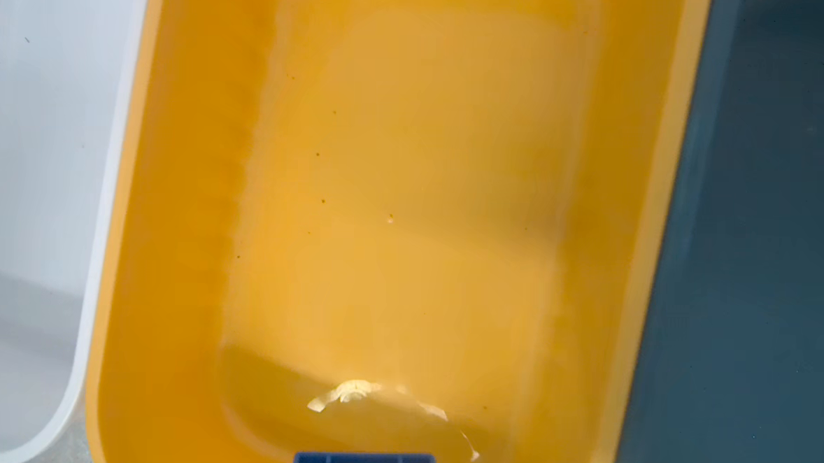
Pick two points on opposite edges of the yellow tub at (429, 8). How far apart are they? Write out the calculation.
True size ≈ 16.2 cm
Edges: (123, 152), (658, 242)
Size in pixels = sqrt((658 - 123)^2 + (242 - 152)^2) = 543 px
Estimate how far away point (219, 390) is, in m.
0.21
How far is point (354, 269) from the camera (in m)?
0.20
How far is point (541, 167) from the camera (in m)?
0.18
